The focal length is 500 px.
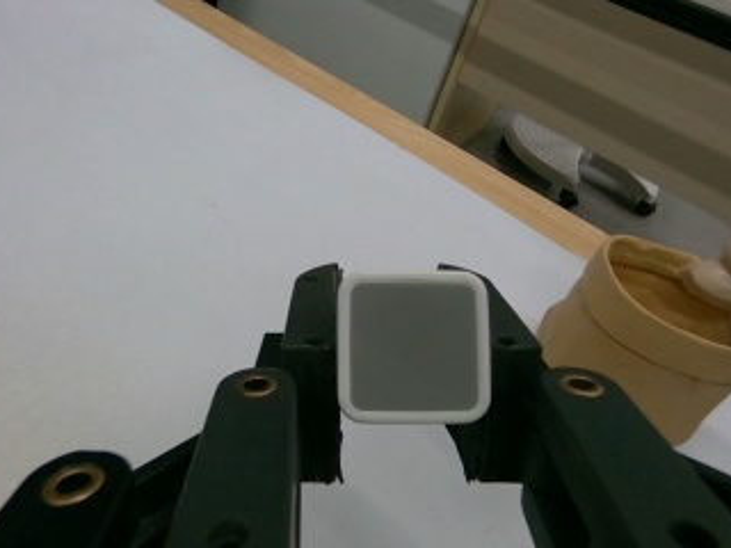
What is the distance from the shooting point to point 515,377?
0.252 feet

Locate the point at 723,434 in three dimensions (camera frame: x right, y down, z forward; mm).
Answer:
(190, 86, 270)

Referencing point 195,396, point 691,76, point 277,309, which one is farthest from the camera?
point 691,76

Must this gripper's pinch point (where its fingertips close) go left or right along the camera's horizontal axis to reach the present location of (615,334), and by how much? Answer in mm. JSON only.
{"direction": "right", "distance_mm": 99}

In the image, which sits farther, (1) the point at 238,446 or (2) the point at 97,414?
(2) the point at 97,414

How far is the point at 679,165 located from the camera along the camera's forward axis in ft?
3.852

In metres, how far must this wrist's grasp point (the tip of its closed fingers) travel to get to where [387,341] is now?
0.039

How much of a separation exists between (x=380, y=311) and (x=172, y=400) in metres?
0.153

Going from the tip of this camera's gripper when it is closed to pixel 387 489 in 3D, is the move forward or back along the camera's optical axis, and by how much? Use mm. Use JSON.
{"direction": "forward", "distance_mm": 83}

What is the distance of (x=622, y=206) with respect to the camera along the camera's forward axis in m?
1.735

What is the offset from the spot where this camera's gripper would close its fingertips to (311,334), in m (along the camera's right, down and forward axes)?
(-0.013, 0.001, -0.033)

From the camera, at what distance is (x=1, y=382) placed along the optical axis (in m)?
0.181

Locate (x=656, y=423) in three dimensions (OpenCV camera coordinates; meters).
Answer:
(0.130, 0.067, 0.226)

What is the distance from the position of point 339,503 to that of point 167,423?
7.3 centimetres

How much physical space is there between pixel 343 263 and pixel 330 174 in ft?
0.293

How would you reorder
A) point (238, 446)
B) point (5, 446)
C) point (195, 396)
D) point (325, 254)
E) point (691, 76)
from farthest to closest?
point (691, 76) > point (325, 254) > point (195, 396) > point (5, 446) > point (238, 446)

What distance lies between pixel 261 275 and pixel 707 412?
0.216 meters

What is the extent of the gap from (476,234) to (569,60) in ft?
3.506

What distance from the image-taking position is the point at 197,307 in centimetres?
23.2

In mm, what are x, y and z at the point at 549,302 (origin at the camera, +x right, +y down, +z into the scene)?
(113, 18, 310)

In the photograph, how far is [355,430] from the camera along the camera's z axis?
21.0 cm

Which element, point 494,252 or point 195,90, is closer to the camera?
point 494,252

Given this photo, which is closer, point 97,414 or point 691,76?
point 97,414

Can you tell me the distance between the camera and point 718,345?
0.633ft

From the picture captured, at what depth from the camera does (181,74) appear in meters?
0.391

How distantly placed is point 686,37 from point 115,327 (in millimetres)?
1270

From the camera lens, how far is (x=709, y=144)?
1.124 m
